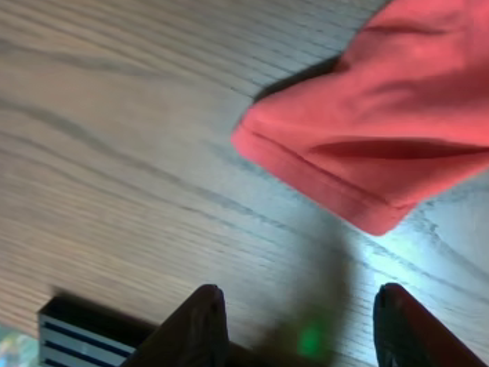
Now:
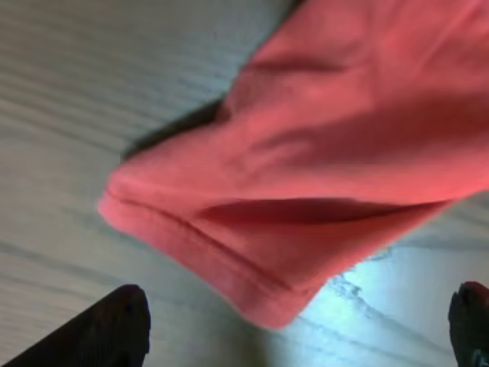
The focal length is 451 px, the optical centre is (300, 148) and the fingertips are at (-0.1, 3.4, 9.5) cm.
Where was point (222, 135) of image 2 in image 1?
[341, 82]
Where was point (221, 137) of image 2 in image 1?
[340, 83]
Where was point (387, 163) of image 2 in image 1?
[475, 110]
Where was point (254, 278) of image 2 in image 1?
[358, 196]
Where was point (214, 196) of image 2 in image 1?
[329, 132]
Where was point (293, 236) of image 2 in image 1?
[391, 167]
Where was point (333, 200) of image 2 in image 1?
[427, 140]
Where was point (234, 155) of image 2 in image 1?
[349, 98]
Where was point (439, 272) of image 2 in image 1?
out of view
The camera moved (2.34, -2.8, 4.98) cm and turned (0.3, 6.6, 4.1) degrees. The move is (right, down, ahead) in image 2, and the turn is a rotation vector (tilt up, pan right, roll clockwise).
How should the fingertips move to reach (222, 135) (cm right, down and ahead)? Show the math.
In image 1: (341, 82)
Lens distortion: small
Without the rotation = (341, 82) rotated by (-0.3, -6.6, -4.1) degrees = (284, 84)
Disparity in x = 284 − 222 = 62 px
Pixels from centre = 284 − 300 = -16 px
Depth = (focal length × move right − pixels from centre × move ahead) / disparity = (451 × 2.34 − (-16) × 4.98) / 62 = (1055.34 − (-79.68)) / 62 = 1135.02 / 62 = 18.3 cm
Right of the camera = (x − centre x) × depth / focal length = (222 − 300) × 18.3 / 451 = -3.2 cm
Down from the camera = (y − centre y) × depth / focal length = (135 − 148) × 18.3 / 451 = -0.5 cm
Offset = (right, down, depth) − fingertips = (-3.2, -0.5, 18.3) − (-0.1, 3.4, 9.5) = (-3.1, -3.9, 8.8) cm
If I closed now, would that point be between the fingertips? no
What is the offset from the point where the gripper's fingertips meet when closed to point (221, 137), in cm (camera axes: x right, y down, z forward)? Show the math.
In image 1: (340, 83)
Lens distortion: small
Without the rotation = (340, 83) rotated by (-0.3, -6.6, -4.1) degrees = (283, 85)
Disparity in x = 283 − 221 = 62 px
Pixels from centre = 283 − 300 = -17 px
Depth = (focal length × move right − pixels from centre × move ahead) / disparity = (451 × 2.34 − (-17) × 4.98) / 62 = (1055.34 − (-84.66)) / 62 = 1140 / 62 = 18.4 cm
Right of the camera = (x − centre x) × depth / focal length = (221 − 300) × 18.4 / 451 = -3.2 cm
Down from the camera = (y − centre y) × depth / focal length = (137 − 148) × 18.4 / 451 = -0.4 cm
Offset = (right, down, depth) − fingertips = (-3.2, -0.4, 18.4) − (-0.1, 3.4, 9.5) = (-3.1, -3.8, 8.9) cm
If I closed now, would that point be between the fingertips? no
